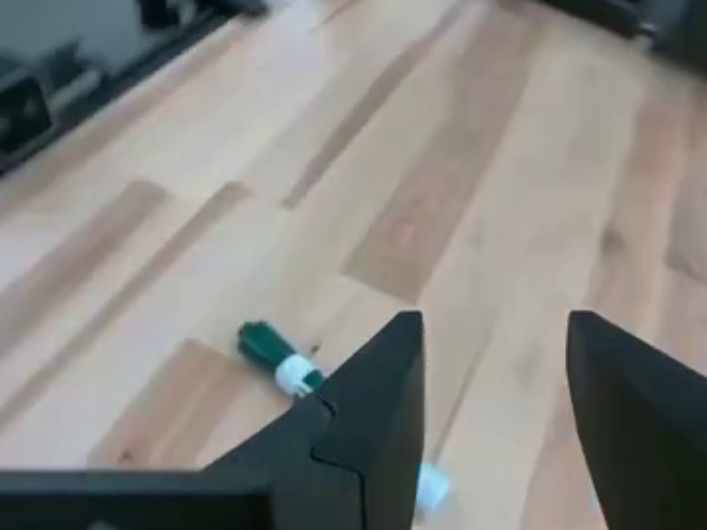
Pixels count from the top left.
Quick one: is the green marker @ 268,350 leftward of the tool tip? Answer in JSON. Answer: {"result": true}
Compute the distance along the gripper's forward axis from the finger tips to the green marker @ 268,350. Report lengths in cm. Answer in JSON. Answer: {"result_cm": 16.4}
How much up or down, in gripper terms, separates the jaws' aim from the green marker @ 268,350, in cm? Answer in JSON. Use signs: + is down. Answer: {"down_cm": 10.6}
